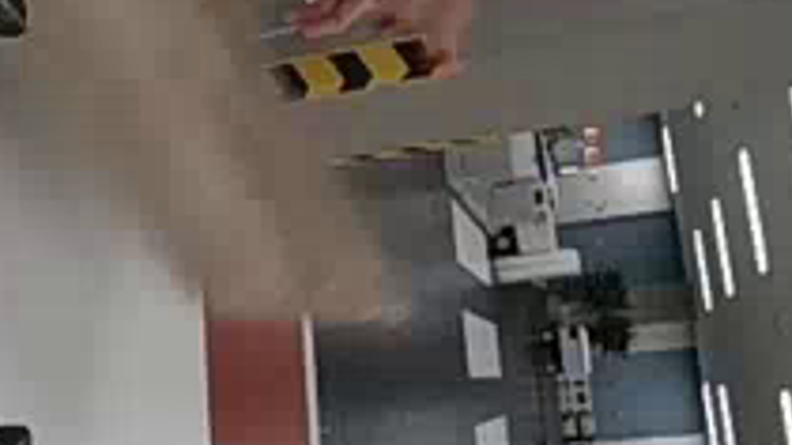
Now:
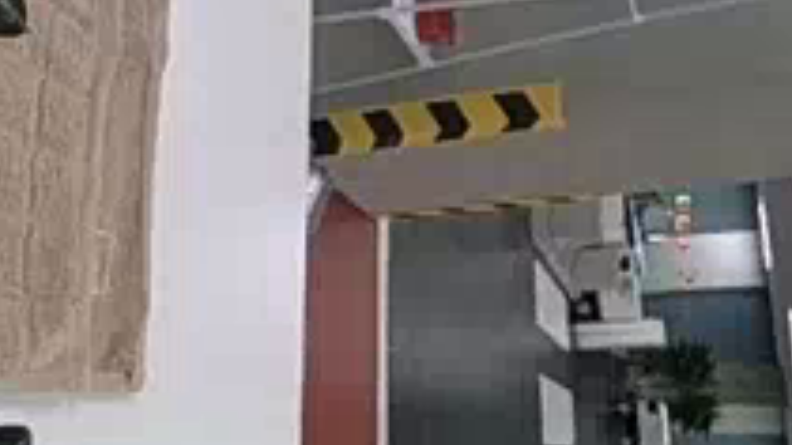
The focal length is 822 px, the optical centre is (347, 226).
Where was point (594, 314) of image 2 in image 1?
[512, 248]
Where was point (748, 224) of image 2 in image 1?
[654, 151]
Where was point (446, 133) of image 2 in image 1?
[350, 84]
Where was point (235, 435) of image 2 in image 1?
[145, 384]
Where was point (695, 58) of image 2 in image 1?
[581, 0]
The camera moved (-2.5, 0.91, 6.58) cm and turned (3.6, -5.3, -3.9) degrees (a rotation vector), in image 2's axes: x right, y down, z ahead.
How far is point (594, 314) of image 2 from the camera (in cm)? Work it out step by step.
In image 1: (512, 248)
Lens distortion: small
Without the rotation = (512, 248) rotated by (-3.6, 5.3, 3.9) degrees = (590, 315)
Disparity in x = 590 - 594 = -4 px, too small to triangulate
Depth by eye: about 916.4 cm
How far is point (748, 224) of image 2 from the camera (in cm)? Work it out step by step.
In image 1: (654, 151)
Lens distortion: small
Without the rotation = (654, 151) rotated by (-3.6, 5.3, 3.9) degrees = (746, 225)
Disparity in x = 746 - 748 = -2 px, too small to triangulate
Depth by eye: about 1274.3 cm
